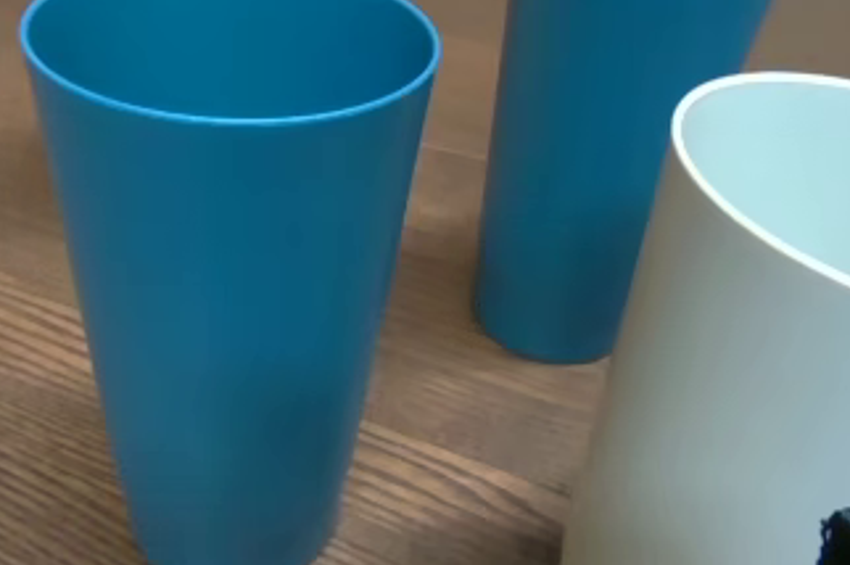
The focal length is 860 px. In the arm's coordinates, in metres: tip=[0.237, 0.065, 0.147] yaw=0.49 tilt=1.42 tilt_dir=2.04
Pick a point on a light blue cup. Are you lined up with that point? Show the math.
Light blue cup: at (233, 69)
Spot straight below the gripper: below the picture
Error right in the picture ~ -0.044 m
Error up in the picture ~ 0.162 m
Picture right, in the arm's axes = (cos(yaw), sin(yaw)) = (cos(0.49), sin(0.49)) = (0.882, 0.471)
Picture up, in the arm's axes = (-sin(yaw), cos(yaw)) = (-0.471, 0.882)
Move = error right * picture right + error up * picture up = -0.044 * (0.882, 0.471) + 0.162 * (-0.471, 0.882) = (-0.115, 0.122) m
Goal = tip + move = (0.237, 0.065) + (-0.115, 0.122) = (0.122, 0.187) m
Length of the move = sqrt((-0.115)**2 + 0.122**2) = 0.168 m
Lined up (within 0.02 m)? 0.168 >= 0.02, so no
